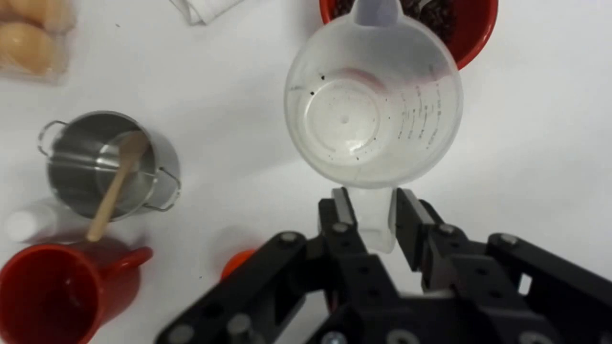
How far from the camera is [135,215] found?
1.225ft

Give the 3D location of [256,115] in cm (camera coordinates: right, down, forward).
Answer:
(-5.5, -6.2, 38.1)

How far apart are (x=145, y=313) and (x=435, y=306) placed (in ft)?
1.18

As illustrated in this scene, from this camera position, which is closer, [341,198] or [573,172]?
[341,198]

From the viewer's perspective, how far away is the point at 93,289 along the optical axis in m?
0.33

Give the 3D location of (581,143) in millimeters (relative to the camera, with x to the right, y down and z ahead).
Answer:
(295, -32, 377)

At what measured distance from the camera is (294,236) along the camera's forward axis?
0.393ft

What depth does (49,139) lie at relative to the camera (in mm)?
378

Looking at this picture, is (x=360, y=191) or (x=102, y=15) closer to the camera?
(x=360, y=191)

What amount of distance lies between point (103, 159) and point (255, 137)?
15.0 centimetres

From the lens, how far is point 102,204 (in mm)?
298

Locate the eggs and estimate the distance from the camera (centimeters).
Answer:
[26,48], 33.2 centimeters

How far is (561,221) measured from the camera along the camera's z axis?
1.215 ft

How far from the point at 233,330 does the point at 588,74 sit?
0.47m

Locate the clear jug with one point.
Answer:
[373, 102]

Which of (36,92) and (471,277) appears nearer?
(471,277)

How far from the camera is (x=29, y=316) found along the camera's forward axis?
0.992 ft

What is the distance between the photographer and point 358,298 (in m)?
0.09

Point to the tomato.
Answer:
(236,263)

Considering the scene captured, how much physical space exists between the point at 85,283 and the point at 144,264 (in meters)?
0.05
